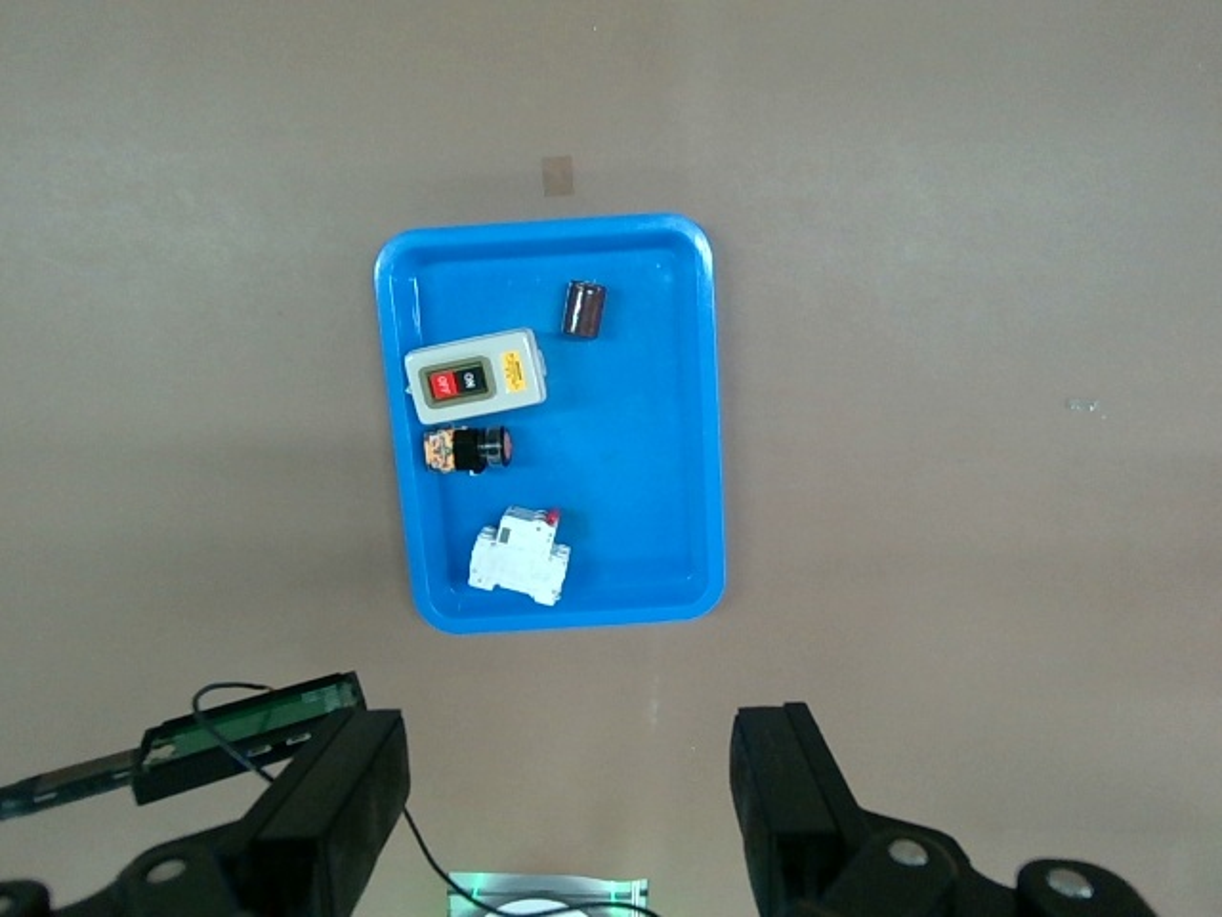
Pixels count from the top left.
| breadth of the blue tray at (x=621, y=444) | 0.263 meters |
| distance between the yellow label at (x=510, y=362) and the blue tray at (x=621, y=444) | 0.121 meters |
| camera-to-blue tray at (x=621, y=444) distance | 0.626 meters |
